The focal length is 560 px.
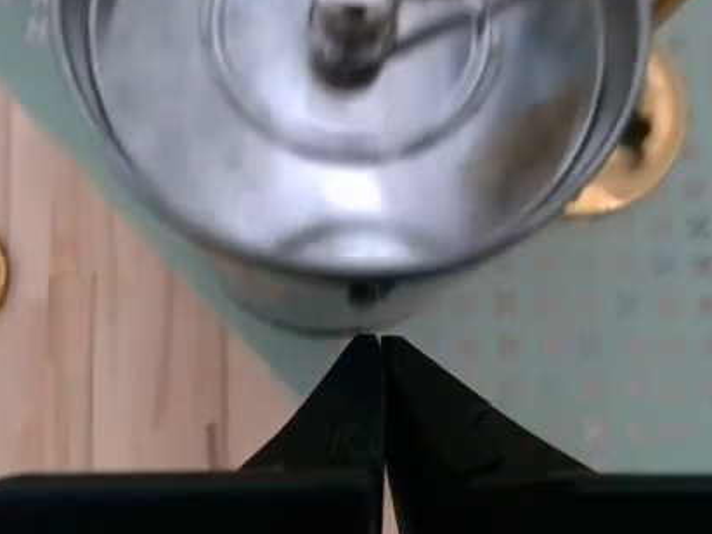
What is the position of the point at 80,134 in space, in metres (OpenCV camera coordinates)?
(-0.080, -0.038, 0.158)

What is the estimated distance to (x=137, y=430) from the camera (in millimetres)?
289

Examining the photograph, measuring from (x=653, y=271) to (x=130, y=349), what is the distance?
0.249 meters

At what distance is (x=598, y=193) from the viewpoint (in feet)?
0.533

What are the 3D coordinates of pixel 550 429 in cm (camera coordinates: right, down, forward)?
(5.2, 4.4, 15.2)

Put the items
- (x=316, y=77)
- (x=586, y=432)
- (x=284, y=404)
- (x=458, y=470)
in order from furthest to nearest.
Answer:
(x=284, y=404), (x=586, y=432), (x=316, y=77), (x=458, y=470)

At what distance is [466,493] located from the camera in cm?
5.6

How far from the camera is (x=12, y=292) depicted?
0.296 metres

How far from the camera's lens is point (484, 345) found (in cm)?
15.6

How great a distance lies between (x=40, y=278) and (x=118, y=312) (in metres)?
0.048

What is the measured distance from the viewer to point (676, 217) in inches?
6.57

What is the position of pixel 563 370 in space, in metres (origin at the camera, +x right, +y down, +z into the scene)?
(0.057, 0.028, 0.156)

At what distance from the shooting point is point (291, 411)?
0.296m

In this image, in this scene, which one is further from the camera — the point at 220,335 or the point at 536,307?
the point at 220,335

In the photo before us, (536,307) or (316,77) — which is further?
(536,307)

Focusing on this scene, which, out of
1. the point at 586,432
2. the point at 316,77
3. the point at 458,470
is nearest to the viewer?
the point at 458,470

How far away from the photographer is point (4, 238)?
30.0cm

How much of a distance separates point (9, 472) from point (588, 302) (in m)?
0.290

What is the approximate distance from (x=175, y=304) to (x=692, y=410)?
24.0cm

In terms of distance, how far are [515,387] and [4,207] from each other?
29.0cm

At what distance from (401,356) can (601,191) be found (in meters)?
0.100

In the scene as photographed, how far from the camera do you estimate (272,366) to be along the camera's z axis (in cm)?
14.9

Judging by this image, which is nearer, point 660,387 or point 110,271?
point 660,387
